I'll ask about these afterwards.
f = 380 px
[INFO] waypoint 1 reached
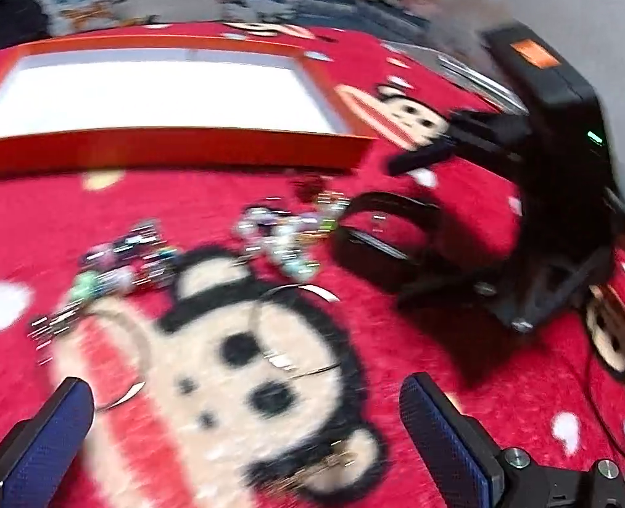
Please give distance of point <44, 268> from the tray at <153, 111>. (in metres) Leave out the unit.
0.167

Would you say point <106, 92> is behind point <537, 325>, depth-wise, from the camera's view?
Yes

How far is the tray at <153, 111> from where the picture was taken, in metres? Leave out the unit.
0.270

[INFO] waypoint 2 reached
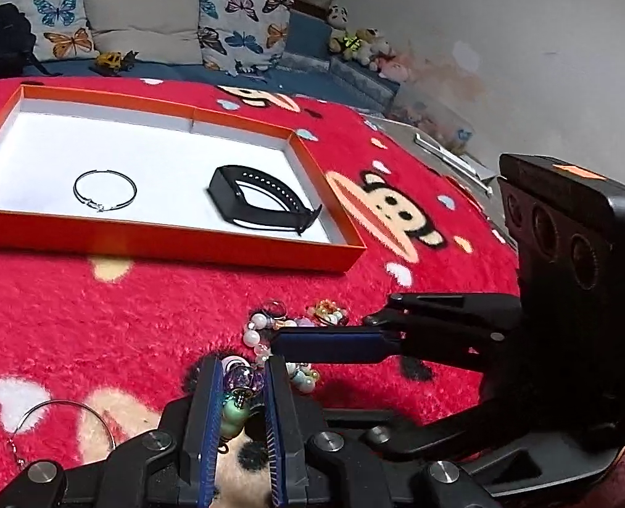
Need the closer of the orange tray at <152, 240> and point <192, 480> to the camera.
point <192, 480>

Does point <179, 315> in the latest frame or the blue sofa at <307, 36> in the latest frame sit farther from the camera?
blue sofa at <307, 36> in the latest frame

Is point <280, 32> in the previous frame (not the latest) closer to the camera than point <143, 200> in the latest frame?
No

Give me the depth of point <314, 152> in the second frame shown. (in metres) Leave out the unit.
0.474

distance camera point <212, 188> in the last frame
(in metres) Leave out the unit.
0.304

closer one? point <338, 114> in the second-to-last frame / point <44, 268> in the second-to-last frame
point <44, 268> in the second-to-last frame

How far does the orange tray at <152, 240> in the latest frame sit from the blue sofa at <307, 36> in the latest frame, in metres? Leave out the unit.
2.403

